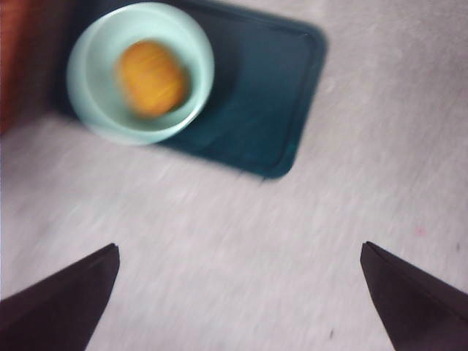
Input: Would rotating the camera to the left push the brownish-orange fruit further from the centre of view?
Output: No
Input: Is the brownish-orange fruit less or more of a hazard to an arm working on the right side of the view than to one on the left?
Output: Less
